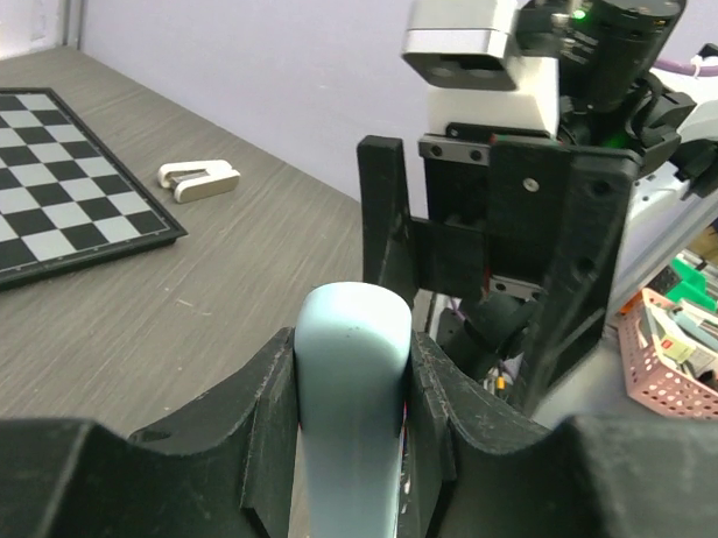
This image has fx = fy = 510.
<question>How far is the stapler near (353, 459) away from pixel (656, 282) in inches? Roughly is fine.</question>
<answer>36 inches.</answer>
<question>How far is pixel (595, 402) away from pixel (565, 411) in inches? Roughly is fine.</question>
<answer>3 inches.</answer>
<question>How far is pixel (506, 337) away from pixel (61, 98) in inches? Roughly is fine.</question>
<answer>27 inches.</answer>
